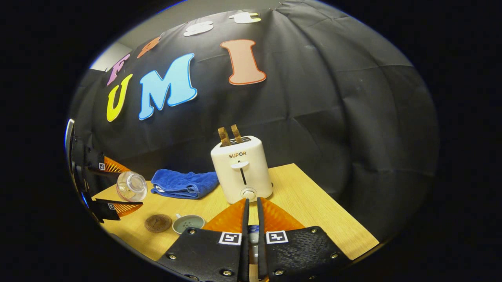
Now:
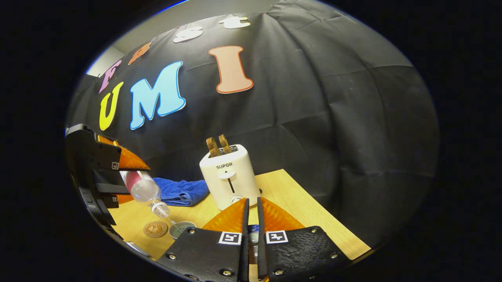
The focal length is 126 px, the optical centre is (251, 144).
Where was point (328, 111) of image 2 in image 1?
[341, 106]
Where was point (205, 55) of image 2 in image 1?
[216, 48]
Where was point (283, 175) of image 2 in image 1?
[294, 169]
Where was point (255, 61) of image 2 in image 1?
[267, 55]
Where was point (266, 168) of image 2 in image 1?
[278, 162]
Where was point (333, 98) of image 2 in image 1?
[346, 93]
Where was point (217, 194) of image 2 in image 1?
[228, 186]
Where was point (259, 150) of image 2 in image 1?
[271, 143]
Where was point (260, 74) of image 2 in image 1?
[272, 67]
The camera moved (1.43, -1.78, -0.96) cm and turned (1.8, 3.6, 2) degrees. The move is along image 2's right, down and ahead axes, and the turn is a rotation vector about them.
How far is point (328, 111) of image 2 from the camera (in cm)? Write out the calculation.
Match in image 1: (341, 106)
Lens distortion: too large to triangulate
Depth: about 35.7 cm
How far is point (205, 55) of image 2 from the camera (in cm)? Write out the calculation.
Match in image 1: (216, 48)
Lens distortion: too large to triangulate
Depth: about 42.1 cm
